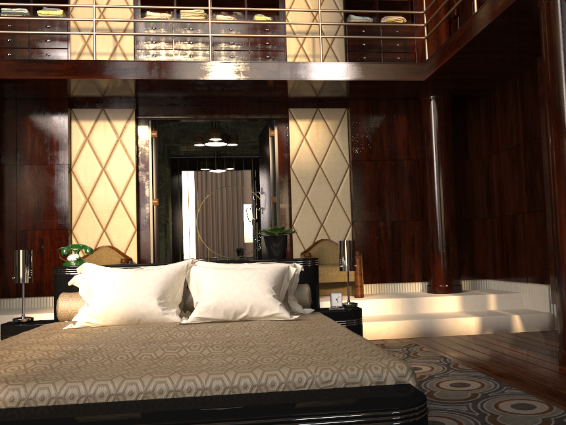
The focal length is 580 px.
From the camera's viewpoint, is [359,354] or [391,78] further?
[391,78]

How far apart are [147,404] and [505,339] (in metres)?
3.57

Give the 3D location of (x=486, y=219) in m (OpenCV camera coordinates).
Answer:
(2.05, 0.07, 5.82)

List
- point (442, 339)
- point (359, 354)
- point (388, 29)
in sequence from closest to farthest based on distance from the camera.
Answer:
point (359, 354) < point (442, 339) < point (388, 29)

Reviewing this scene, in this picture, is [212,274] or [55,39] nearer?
[212,274]

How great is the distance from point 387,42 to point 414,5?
0.50 meters

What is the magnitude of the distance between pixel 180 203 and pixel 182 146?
735 mm

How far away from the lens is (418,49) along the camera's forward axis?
6075 mm

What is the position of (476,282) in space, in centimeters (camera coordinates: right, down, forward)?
(194, 70, 583)

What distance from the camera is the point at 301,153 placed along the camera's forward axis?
19.1ft

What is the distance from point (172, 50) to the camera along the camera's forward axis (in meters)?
5.82

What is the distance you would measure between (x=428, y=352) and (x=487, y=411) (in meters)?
1.44

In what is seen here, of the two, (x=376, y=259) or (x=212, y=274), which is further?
(x=376, y=259)

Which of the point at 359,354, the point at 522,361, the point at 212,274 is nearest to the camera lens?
the point at 359,354

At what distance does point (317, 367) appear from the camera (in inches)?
63.0

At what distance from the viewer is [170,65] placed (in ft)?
16.4

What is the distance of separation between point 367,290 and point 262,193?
1655 mm

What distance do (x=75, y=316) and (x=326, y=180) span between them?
330cm

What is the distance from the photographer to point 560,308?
334 centimetres

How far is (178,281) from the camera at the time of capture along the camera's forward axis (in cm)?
281

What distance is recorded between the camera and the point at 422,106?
559cm

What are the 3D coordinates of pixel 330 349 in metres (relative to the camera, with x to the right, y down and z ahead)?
(0.15, 0.44, 1.87)

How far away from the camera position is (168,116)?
5.82m
